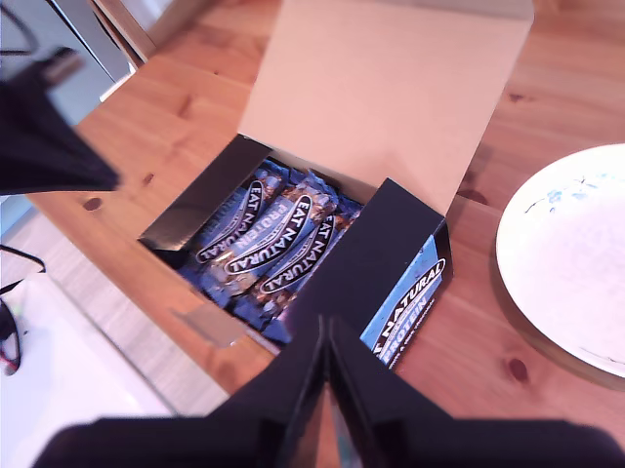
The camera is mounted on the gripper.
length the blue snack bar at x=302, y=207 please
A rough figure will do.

14 cm

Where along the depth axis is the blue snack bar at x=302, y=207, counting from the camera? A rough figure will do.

37 cm

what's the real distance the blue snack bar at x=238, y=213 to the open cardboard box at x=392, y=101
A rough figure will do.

17 cm

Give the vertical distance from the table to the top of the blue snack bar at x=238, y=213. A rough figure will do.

7 cm

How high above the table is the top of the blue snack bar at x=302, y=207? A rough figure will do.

8 cm

